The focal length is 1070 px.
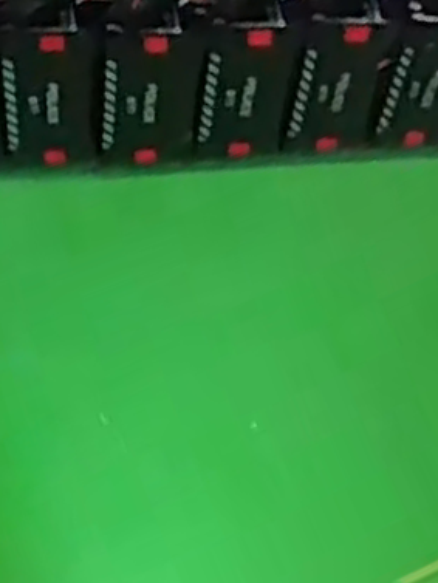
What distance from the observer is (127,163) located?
66.2 cm

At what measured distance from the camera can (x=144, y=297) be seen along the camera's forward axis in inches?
25.36

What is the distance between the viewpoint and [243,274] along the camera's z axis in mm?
646

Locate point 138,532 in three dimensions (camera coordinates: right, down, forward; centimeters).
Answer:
(-3.8, 11.2, 49.1)

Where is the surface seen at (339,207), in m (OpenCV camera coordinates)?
(0.074, -0.051, 0.662)

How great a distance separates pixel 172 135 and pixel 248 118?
4.6cm

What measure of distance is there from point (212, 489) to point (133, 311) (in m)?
0.15

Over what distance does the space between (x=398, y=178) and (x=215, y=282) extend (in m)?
0.14

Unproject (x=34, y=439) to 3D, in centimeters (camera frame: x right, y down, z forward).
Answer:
(-9.3, 7.5, 53.5)

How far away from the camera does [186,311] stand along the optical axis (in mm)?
625

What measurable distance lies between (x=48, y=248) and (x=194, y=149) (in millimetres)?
110

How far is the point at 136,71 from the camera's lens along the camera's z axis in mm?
601

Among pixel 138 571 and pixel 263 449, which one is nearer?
pixel 138 571

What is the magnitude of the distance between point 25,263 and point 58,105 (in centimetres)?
10.8

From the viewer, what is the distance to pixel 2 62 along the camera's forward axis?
0.59 m

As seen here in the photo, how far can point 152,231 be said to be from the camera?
0.68 meters

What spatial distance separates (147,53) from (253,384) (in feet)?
0.62

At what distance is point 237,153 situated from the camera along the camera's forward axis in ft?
2.20

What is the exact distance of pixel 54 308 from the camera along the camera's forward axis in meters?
0.63
